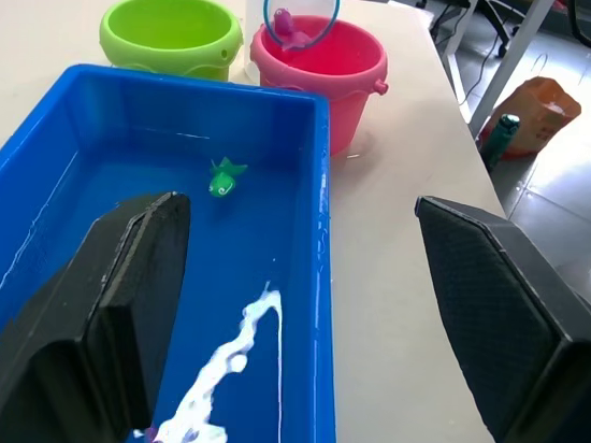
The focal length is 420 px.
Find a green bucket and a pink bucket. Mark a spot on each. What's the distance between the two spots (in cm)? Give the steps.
Green bucket: pixel (184, 36), depth ≈ 38.9 cm
Pink bucket: pixel (348, 46), depth ≈ 37.6 cm
Difference across the image ≈ 15.1 cm
Depth difference = 38.9 − 37.6 = 1.3 cm
Total distance = √(difference across the image² + depth difference²) = √(15.1² + 1.3²) = 15.2 cm
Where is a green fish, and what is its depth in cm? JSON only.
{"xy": [221, 184], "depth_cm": 31.0}
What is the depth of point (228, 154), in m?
0.334
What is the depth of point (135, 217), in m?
0.073
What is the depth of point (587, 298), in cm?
39.0
